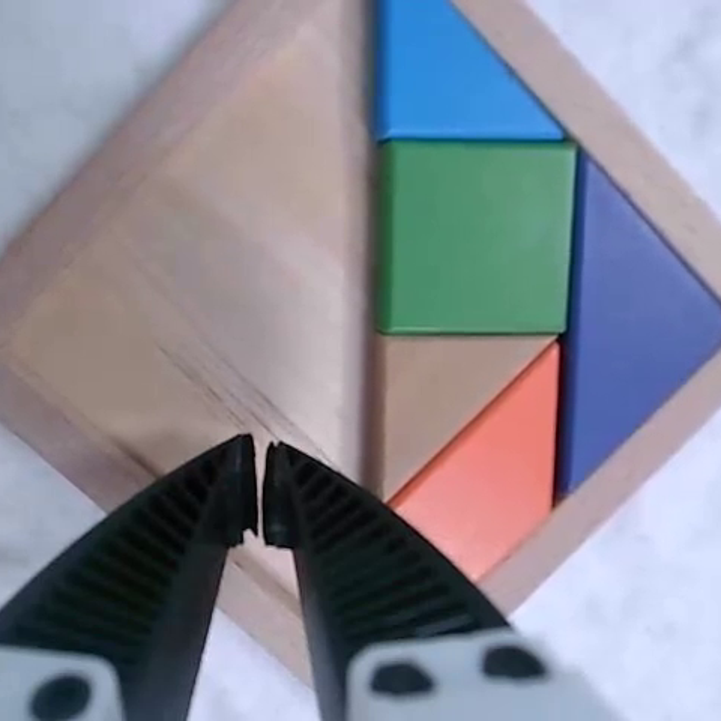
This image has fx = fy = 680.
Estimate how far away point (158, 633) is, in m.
0.082
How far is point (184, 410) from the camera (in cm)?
13.3
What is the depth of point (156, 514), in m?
0.104
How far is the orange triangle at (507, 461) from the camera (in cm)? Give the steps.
Actual size ~ 2.4 cm
Edges: (470, 422), (551, 507)
Apparent size = sqrt((551 - 470)**2 + (507 - 422)**2) = 117 px
Distance from the camera = focal length * actual size / apparent size = 680 * 2.4 / 117 = 13.9 cm
